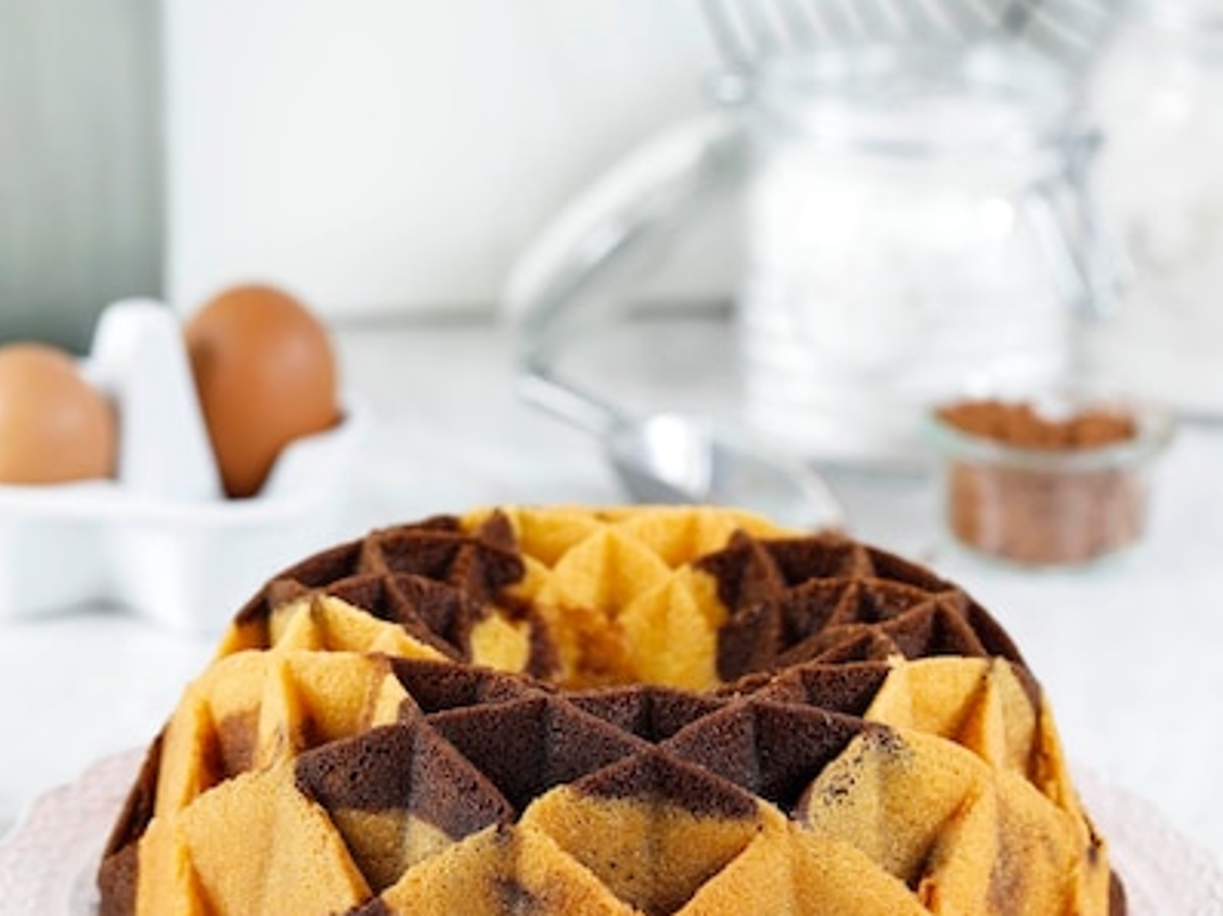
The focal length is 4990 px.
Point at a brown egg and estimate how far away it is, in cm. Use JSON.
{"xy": [259, 379], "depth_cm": 140.0}
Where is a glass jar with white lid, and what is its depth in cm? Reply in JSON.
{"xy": [908, 241], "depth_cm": 146.1}
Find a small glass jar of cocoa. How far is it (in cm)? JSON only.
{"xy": [1046, 477], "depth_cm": 141.0}
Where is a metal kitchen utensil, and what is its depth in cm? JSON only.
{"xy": [649, 434], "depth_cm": 146.4}
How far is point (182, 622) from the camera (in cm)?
137.3
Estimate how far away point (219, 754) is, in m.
1.123
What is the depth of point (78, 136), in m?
1.476
